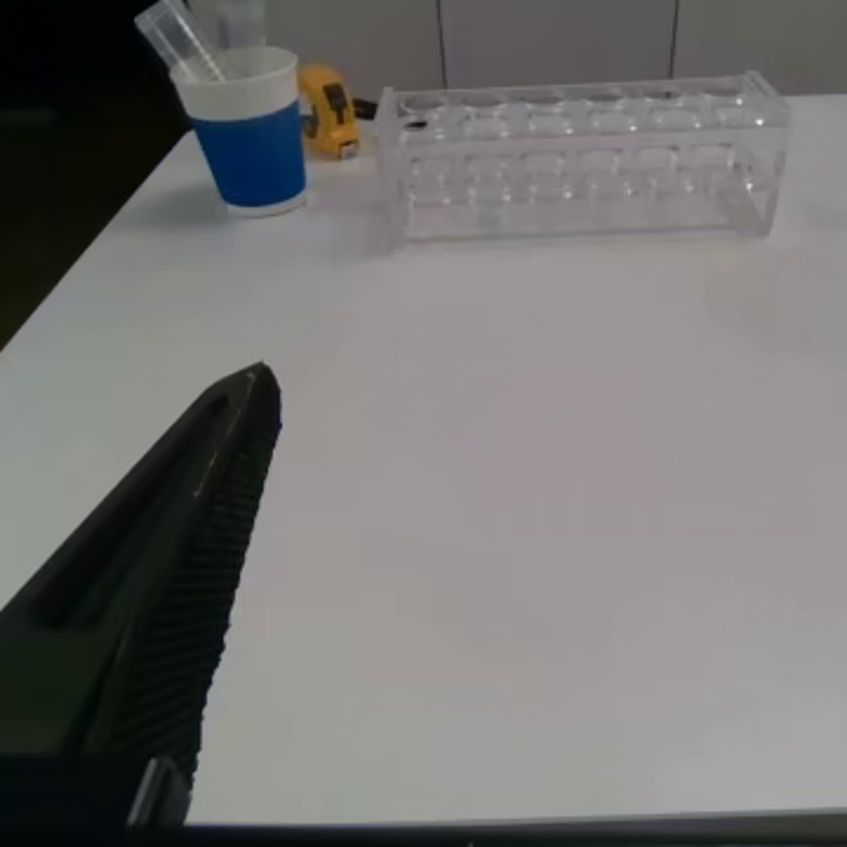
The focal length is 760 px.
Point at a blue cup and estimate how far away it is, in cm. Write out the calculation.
Position in the image: (241, 109)
Opposite edges: (237, 81), (276, 212)
Apparent size = √((276 - 237)² + (212 - 81)²) = 137 px
True size ≈ 8.4 cm
Distance = focal length · true size / apparent size = 760 · 8.4 / 137 = 46.6 cm
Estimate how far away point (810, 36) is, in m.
1.124
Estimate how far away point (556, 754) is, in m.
0.229
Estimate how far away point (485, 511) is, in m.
0.305
